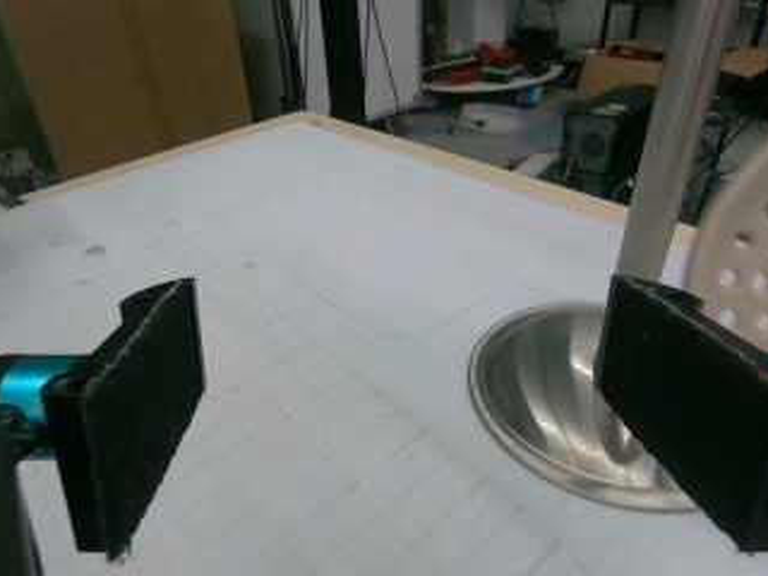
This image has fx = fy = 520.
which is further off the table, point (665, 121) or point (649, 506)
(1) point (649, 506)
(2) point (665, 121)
2
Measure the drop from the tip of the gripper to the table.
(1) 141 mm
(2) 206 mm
1
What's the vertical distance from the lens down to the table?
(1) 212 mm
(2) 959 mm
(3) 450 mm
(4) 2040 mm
1
